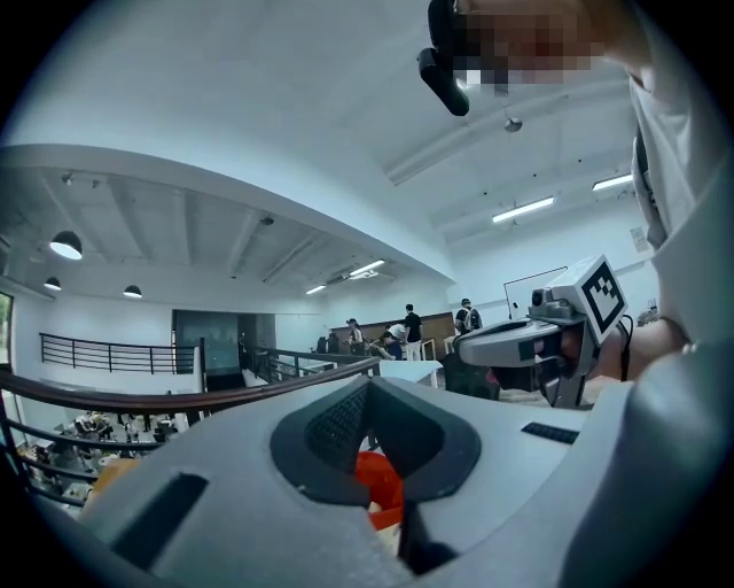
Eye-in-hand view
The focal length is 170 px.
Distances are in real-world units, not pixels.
As the crow flies, the spot at pixel (446, 281) to the spot at pixel (249, 171) is 4.33 metres.
The picture puts the spot at pixel (466, 206) at a depth of 3.25 metres.
From the camera's viewpoint, the closer of the spot at pixel (249, 171) and the spot at pixel (224, 221) is the spot at pixel (249, 171).
